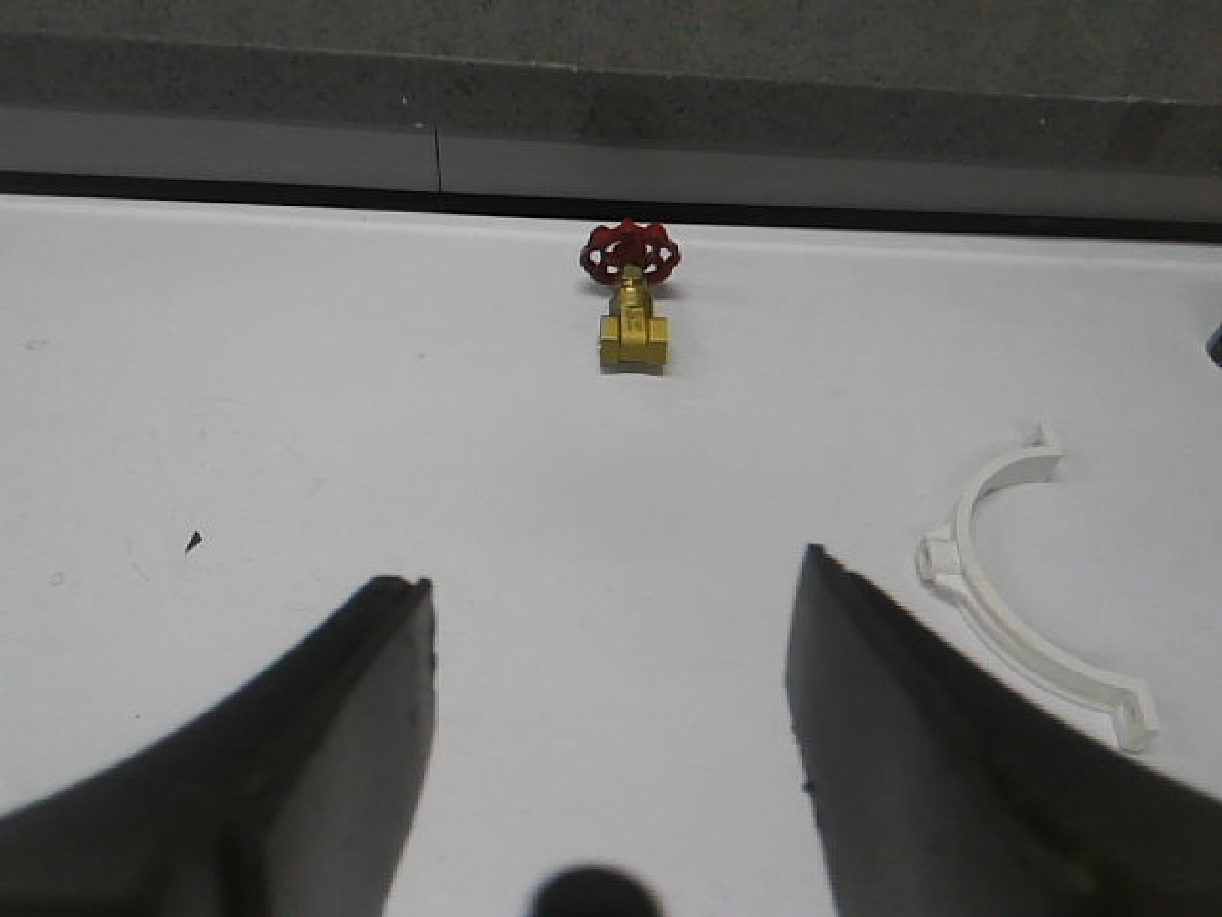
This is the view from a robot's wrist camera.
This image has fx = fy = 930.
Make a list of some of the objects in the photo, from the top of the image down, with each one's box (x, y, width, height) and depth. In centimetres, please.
1. brass valve with red handle: [580, 218, 100, 149], 49.2 cm
2. white curved plastic part: [916, 426, 243, 325], 39.6 cm

